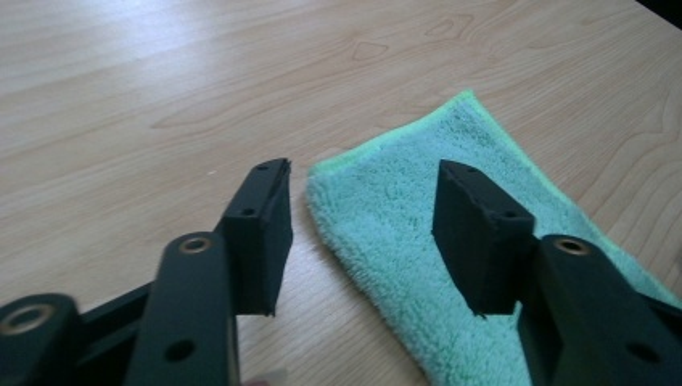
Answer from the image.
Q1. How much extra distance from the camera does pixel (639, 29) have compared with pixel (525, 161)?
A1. 0.133 m

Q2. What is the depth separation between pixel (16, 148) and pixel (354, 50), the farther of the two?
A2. 0.080 m

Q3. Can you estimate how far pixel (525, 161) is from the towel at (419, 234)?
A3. 0.089 m

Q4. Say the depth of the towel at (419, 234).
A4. 0.160 m

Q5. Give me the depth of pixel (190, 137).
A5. 0.167 m

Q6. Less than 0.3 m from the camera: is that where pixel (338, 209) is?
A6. Yep

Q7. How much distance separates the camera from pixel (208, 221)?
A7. 0.148 m

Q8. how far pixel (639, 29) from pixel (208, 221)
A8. 0.425 m

